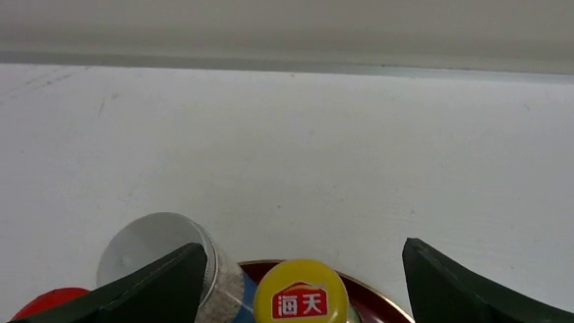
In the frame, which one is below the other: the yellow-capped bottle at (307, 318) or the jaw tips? the yellow-capped bottle at (307, 318)
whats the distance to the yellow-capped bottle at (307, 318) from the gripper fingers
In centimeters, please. ~2.9 centimeters
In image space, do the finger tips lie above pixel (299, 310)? yes
